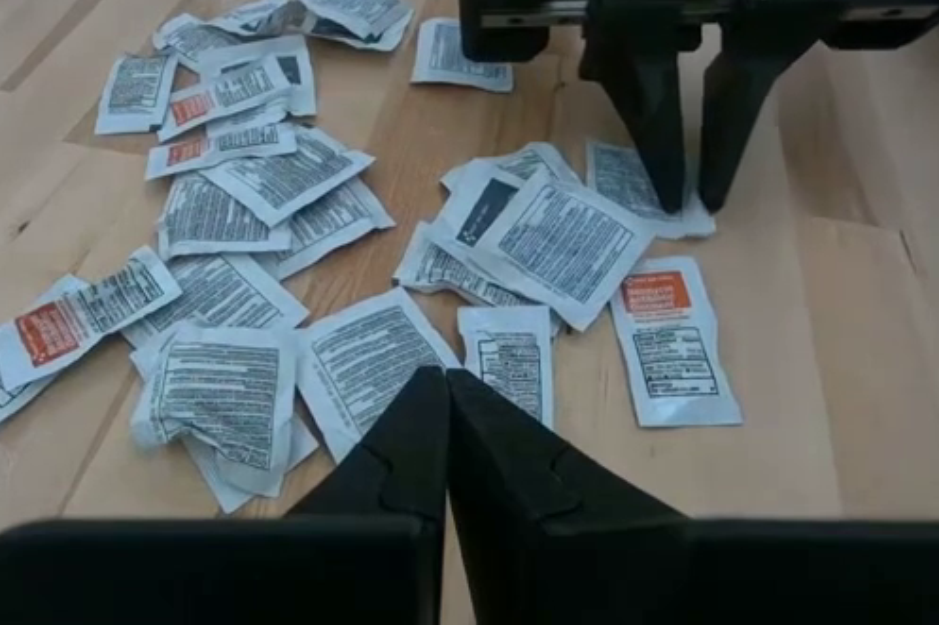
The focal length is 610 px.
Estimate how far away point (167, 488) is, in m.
0.179
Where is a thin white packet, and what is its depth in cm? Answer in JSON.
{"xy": [618, 180], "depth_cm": 24.9}
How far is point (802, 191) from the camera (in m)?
0.246
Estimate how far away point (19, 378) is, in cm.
19.4
